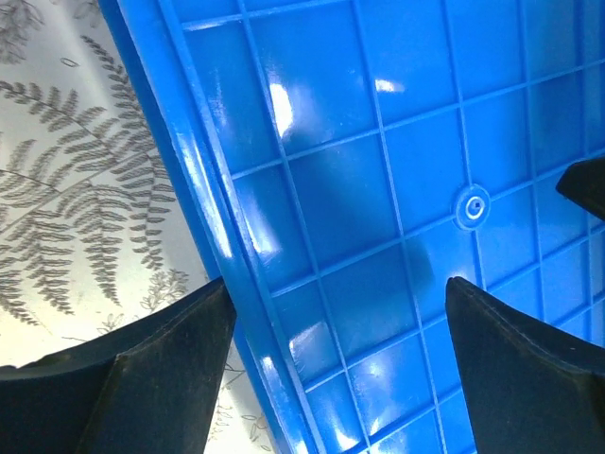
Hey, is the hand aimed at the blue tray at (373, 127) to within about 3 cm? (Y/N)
N

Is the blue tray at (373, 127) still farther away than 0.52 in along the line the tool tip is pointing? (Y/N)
Y

